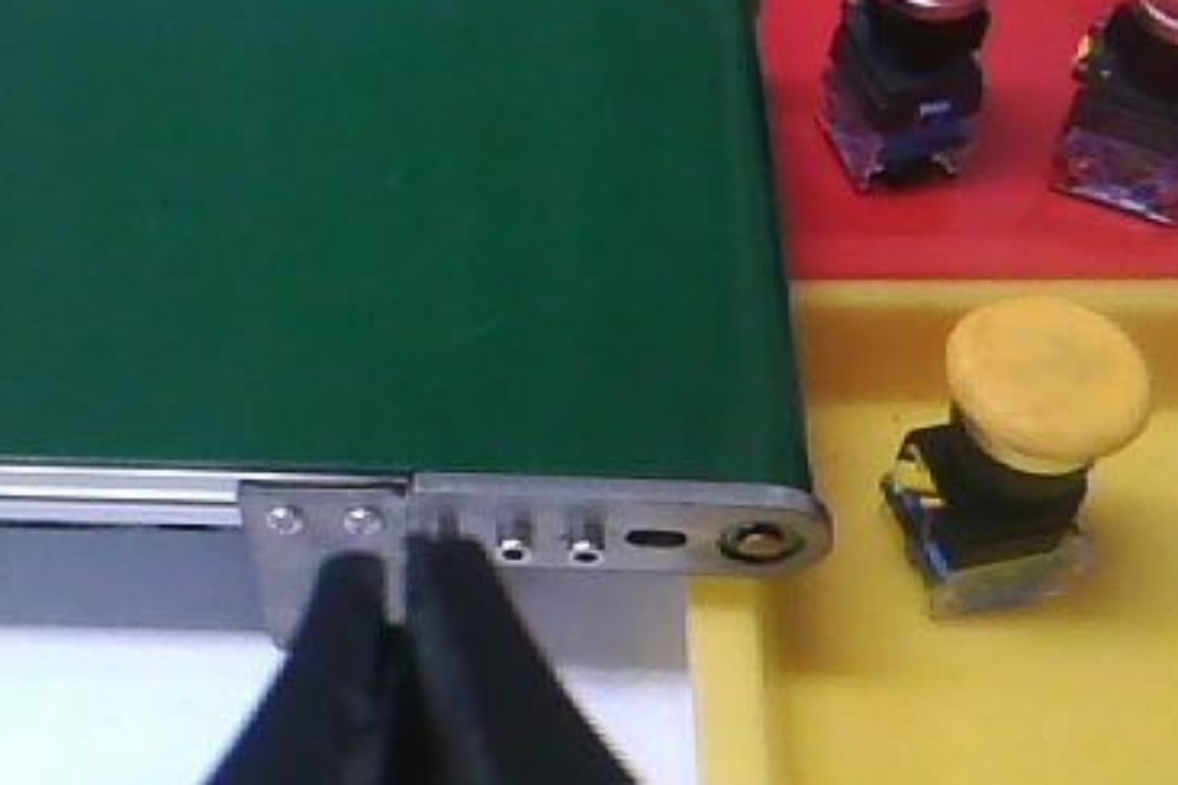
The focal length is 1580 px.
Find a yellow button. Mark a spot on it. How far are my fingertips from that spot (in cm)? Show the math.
Where the fingertips would meet: at (429, 674), depth ≈ 11.7 cm
Yellow button: at (1047, 374), depth ≈ 30.4 cm
Ahead = object depth − fingertip depth = 30.4 − 11.7 = 18.7 cm
Right of the fingertips ≈ 12.3 cm
Down from the fingertips ≈ -0.6 cm
Straight-line distance = √(ahead² + right² + down²) = √(18.7² + 12.3² + (-0.6)²) = 22.4 cm
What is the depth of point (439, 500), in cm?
30.4
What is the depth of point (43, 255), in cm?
34.6
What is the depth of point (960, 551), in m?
0.33
